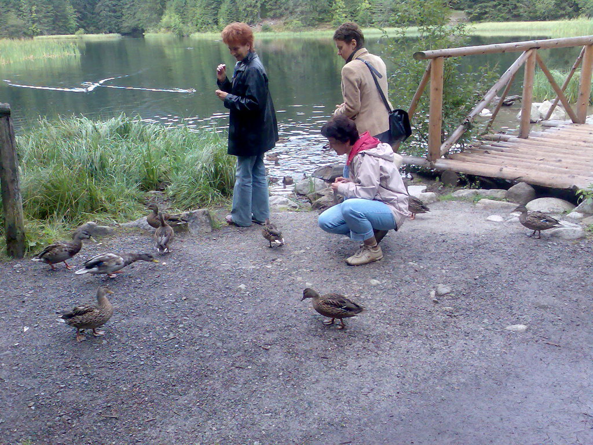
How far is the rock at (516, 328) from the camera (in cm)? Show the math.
Edges: (505, 328), (527, 328)
True size ~ 14.9 cm
Size in the image = 527 - 505 = 22 px
Focal length ~ 550 px
Depth = focal length * true size / size in the image = 550 * 14.9 / 22 = 372.5 cm
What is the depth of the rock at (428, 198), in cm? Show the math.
Edges: (417, 197), (437, 197)
True size ~ 26.6 cm
Size in the image = 437 - 417 = 20 px
Depth = focal length * true size / size in the image = 550 * 26.6 / 20 = 731.5 cm
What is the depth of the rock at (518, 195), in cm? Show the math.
Edges: (505, 194), (535, 194)
True size ~ 38.2 cm
Size in the image = 535 - 505 = 30 px
Depth = focal length * true size / size in the image = 550 * 38.2 / 30 = 700.3 cm
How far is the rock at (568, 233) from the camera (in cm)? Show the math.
Edges: (548, 234), (585, 233)
True size ~ 35.9 cm
Size in the image = sqrt((585 - 548)**2 + (234 - 233)**2) = 37 px
Depth = focal length * true size / size in the image = 550 * 35.9 / 37 = 533.6 cm
